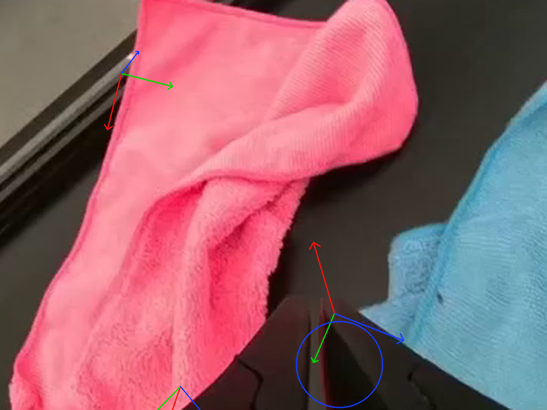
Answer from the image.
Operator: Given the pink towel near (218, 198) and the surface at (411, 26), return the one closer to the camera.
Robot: The pink towel near (218, 198).
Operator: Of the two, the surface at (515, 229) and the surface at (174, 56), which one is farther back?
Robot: The surface at (174, 56).
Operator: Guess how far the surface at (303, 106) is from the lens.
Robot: 0.287m.
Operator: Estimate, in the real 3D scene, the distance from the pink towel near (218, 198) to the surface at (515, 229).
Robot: 0.146m.
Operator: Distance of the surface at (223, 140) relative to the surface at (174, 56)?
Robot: 0.074m.
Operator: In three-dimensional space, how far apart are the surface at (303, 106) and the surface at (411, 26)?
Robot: 0.099m.
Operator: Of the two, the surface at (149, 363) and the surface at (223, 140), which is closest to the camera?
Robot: The surface at (149, 363).
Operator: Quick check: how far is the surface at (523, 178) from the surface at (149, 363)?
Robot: 0.210m.
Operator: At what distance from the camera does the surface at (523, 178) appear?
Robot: 0.252m.
